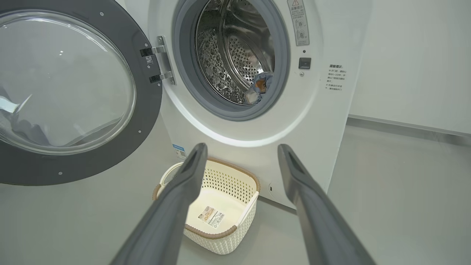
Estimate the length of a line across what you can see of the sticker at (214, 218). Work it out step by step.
Real size ≈ 7.2 cm
Edge pixels: (203, 211), (221, 222)
Size in pixels = √((221 - 203)² + (222 - 211)²) = 21 px
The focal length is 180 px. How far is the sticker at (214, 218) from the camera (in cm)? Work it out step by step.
Distance from the camera = focal length · real size / size in pixels = 180 · 7.2 / 21 = 61.7 cm
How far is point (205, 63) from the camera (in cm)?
60.2
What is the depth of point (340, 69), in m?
0.318
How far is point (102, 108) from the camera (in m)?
0.427
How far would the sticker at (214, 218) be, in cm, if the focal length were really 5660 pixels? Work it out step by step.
Distance from the camera = focal length · real size / size in pixels = 5660 · 7.2 / 21 = 1940.6 cm
